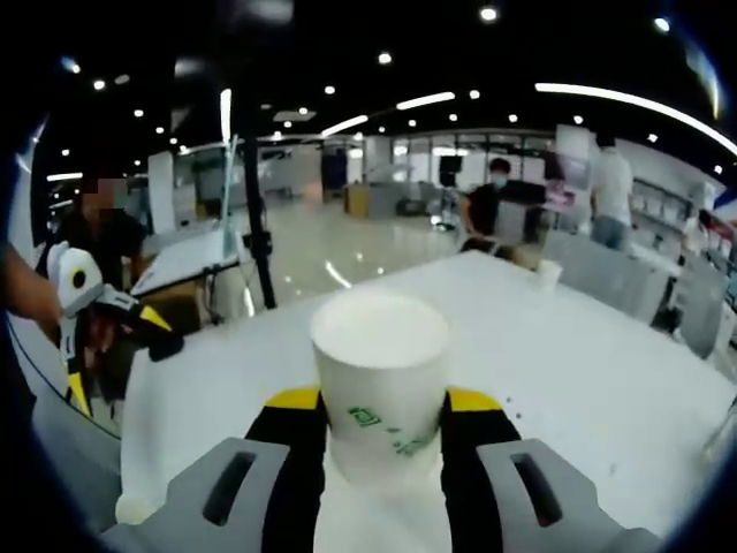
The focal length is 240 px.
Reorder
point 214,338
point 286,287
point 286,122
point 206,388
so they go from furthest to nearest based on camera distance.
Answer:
point 286,122 → point 286,287 → point 214,338 → point 206,388

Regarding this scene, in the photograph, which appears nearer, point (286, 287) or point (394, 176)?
point (286, 287)

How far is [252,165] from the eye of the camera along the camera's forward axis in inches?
19.77

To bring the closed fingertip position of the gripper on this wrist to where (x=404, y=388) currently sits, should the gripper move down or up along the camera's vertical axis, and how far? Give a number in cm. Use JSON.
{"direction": "up", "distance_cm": 2.1}

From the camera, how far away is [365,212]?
505.0cm

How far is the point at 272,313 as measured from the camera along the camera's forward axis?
52.3cm

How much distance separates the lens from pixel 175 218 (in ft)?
12.910

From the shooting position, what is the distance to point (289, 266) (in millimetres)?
3198

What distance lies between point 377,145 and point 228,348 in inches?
226.38

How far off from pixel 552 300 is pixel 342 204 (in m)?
5.539

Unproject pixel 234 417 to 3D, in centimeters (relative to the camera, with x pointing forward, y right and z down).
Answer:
(26.4, -20.9, 19.7)

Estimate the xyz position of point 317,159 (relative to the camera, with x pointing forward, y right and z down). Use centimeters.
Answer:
(528.3, -151.9, -294.1)

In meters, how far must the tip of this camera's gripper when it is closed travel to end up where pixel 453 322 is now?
0.402

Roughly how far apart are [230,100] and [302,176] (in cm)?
269.2

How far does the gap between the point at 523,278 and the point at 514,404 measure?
54.0 centimetres

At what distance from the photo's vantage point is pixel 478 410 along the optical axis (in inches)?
3.25

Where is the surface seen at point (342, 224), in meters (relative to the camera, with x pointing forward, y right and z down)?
(4.865, -0.760, -1.156)

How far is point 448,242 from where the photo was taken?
405.0 centimetres

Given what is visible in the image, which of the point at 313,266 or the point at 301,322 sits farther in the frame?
the point at 313,266

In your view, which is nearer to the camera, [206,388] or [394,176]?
[206,388]

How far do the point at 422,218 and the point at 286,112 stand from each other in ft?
12.932

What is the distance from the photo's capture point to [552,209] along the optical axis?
2.168 meters

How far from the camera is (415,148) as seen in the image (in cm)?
505.8

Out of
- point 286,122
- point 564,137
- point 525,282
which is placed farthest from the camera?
point 286,122

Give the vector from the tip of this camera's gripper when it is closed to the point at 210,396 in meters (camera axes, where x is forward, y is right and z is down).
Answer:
(0.161, -0.283, 0.131)

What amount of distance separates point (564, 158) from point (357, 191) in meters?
4.069

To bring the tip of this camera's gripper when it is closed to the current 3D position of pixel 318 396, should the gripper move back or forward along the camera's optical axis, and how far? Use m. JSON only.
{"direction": "back", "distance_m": 0.034}
